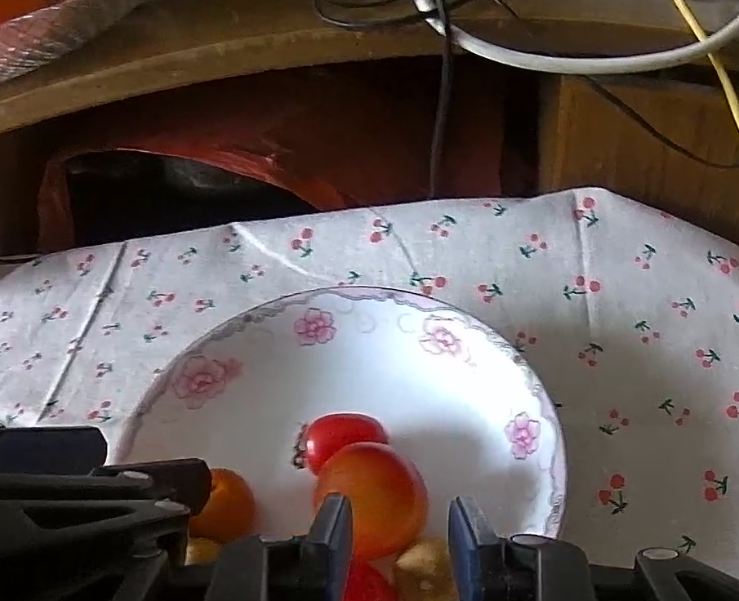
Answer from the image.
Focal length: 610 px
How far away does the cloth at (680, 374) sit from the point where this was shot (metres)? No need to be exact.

I'd estimate 0.26 metres.

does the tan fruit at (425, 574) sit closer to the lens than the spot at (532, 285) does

Yes

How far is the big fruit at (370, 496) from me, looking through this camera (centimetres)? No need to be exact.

20 centimetres from the camera.

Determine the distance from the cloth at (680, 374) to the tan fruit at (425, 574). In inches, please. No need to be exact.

Roughly 6 inches in a straight line.

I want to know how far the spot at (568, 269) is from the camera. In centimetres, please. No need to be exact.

Around 30 centimetres.

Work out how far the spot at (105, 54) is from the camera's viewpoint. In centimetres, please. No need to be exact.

That's 31 centimetres.

